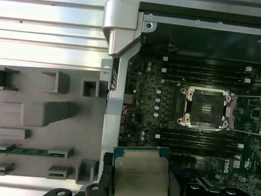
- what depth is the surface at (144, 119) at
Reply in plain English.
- Seen from the camera, the surface at (144, 119) lies at a depth of 35 cm.
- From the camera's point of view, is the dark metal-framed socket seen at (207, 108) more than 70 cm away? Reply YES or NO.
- NO
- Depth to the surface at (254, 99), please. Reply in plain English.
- The distance from the camera to the surface at (254, 99) is 35 cm.
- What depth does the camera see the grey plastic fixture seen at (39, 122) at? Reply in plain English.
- The grey plastic fixture seen at (39, 122) is at a depth of 22 cm.
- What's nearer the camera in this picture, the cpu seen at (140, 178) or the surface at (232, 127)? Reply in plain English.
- In the comparison between the cpu seen at (140, 178) and the surface at (232, 127), the closer to the camera is the cpu seen at (140, 178).
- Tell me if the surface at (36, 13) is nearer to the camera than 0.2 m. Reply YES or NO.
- NO
